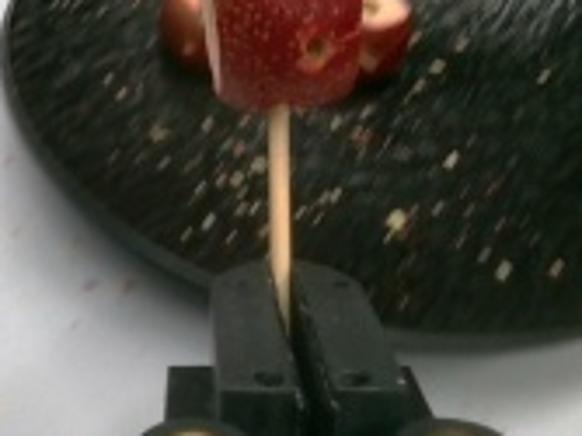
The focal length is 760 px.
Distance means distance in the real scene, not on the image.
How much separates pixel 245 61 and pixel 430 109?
161mm

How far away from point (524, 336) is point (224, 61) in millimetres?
106

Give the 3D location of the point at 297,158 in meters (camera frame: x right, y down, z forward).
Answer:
(0.001, -0.016, 0.213)

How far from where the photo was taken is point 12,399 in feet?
0.507

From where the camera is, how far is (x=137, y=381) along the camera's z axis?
164 mm

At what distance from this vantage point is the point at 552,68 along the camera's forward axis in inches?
10.40

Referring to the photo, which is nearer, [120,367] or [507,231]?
[120,367]

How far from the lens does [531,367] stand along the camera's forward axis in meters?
0.191

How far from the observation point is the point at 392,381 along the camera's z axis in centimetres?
7.4

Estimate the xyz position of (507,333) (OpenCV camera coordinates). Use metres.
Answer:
(0.046, 0.025, 0.168)

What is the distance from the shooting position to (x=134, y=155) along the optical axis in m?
0.192

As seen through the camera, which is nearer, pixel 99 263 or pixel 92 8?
pixel 99 263

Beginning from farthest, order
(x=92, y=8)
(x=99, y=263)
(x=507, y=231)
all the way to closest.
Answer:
(x=92, y=8) → (x=507, y=231) → (x=99, y=263)

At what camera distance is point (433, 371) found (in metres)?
0.183

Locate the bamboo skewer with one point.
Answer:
(277, 193)

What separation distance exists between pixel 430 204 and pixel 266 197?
4.5 centimetres

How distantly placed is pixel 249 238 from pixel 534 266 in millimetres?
71

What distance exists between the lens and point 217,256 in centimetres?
16.9
